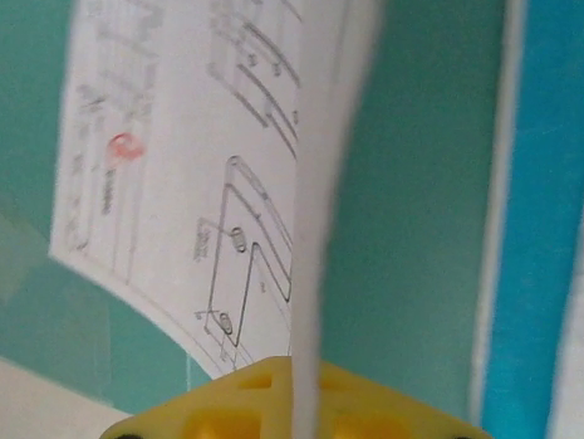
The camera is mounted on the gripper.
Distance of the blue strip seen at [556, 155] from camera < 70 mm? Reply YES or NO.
NO
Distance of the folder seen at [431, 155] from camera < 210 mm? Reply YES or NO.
YES
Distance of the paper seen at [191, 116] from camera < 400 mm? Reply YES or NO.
YES
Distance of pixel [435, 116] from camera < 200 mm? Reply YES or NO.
YES
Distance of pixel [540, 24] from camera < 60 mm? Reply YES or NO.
NO
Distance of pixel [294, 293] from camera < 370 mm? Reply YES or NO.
YES
